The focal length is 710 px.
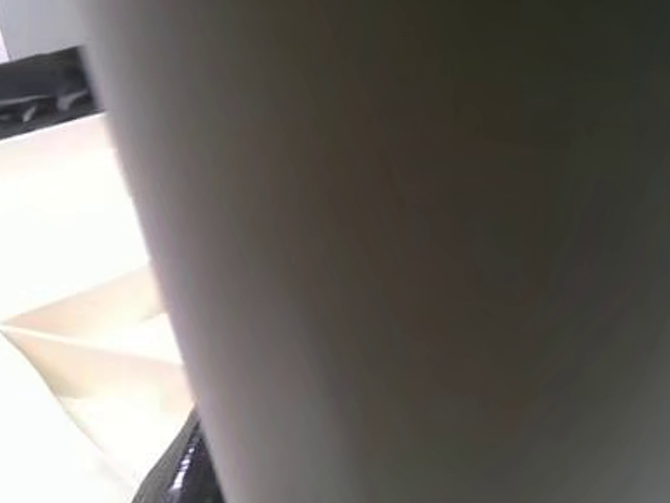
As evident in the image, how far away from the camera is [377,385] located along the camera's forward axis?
5.1cm

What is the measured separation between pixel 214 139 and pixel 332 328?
15 millimetres

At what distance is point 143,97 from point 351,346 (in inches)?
0.88

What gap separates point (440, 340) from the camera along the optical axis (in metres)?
0.048

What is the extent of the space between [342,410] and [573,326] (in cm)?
1.8

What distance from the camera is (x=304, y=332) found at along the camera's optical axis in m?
0.051

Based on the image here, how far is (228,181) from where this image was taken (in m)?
0.048

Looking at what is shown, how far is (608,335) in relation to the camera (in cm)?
4.6

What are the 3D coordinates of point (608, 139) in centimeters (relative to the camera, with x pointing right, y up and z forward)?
(1.6, 0.7, 4.0)

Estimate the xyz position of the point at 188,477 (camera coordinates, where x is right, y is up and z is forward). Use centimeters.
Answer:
(-1.3, -2.1, 6.7)

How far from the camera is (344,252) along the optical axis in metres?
0.047

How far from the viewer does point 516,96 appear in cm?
4.0

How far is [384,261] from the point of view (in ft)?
0.152

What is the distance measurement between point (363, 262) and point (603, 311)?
0.016 m

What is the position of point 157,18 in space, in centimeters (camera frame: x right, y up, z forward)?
(-1.1, 1.5, 4.6)

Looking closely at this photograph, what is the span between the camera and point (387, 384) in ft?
0.166
